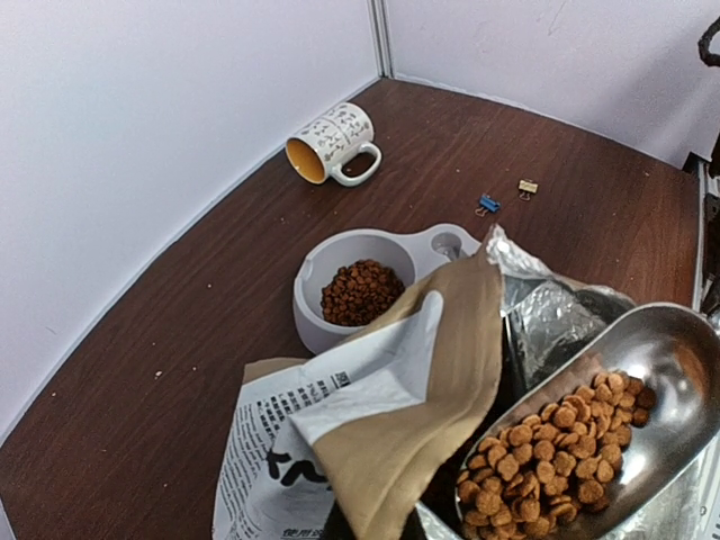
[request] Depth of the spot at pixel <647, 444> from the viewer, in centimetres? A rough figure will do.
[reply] 11 centimetres.
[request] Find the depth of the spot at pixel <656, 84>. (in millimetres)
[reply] 474 millimetres.
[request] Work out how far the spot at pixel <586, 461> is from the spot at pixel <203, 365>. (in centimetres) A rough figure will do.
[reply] 42 centimetres.
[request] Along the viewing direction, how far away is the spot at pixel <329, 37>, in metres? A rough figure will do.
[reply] 0.65 metres.
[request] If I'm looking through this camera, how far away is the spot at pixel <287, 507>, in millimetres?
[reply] 82 millimetres.
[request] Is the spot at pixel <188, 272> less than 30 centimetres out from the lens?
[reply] No.
